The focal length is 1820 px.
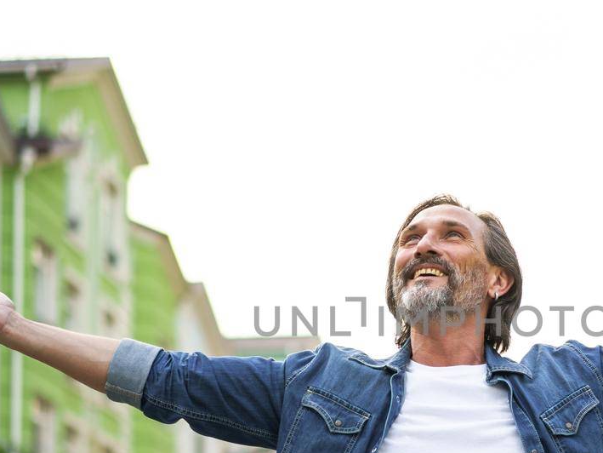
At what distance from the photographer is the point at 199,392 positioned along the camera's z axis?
4198 millimetres

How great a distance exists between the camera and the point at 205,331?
53776 millimetres

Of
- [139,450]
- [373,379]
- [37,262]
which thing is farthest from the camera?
[139,450]

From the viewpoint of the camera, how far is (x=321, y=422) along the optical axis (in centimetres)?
412

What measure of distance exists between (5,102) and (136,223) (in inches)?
352

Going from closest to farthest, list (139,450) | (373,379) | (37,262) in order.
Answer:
(373,379) → (37,262) → (139,450)

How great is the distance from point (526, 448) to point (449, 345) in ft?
1.53

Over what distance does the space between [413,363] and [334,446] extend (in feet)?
1.34

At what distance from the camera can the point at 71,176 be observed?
126 feet

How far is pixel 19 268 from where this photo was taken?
32404 mm

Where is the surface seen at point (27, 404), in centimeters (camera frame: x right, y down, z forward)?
(-490, 319, 3297)

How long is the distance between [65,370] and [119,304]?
37654 millimetres

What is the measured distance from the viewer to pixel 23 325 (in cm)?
420

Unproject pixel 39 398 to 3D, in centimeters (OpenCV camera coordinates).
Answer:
(-488, 322, 3435)

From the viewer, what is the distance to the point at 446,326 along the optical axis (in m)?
4.37

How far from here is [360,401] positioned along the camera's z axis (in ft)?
13.5

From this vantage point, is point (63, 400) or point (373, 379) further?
point (63, 400)

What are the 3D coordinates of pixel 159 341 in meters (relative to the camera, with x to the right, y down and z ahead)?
(-3.54, 2.88, 45.75)

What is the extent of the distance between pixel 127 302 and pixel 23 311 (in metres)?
10.7

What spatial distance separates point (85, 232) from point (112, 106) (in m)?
4.53

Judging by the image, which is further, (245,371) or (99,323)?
(99,323)

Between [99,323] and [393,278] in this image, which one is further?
[99,323]

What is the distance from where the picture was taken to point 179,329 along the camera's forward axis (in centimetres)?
4962
